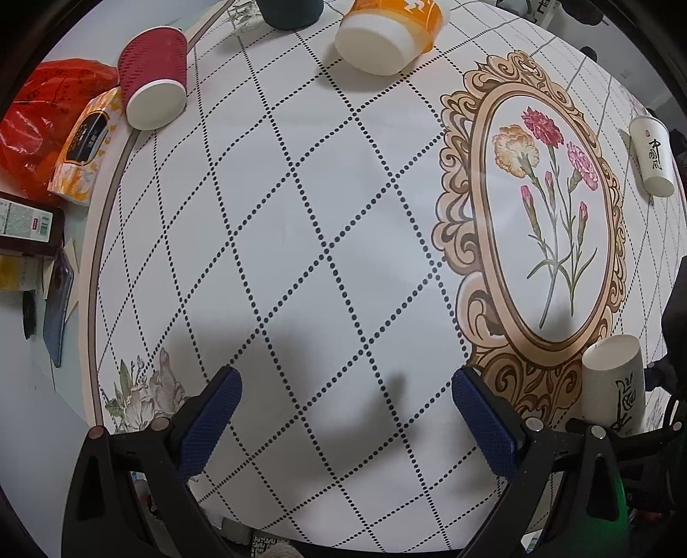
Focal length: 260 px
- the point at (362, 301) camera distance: 159 millimeters
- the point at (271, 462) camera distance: 160 millimeters
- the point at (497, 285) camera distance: 153 millimeters
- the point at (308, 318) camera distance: 161 millimeters
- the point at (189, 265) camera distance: 169 millimeters
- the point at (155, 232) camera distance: 173 millimeters
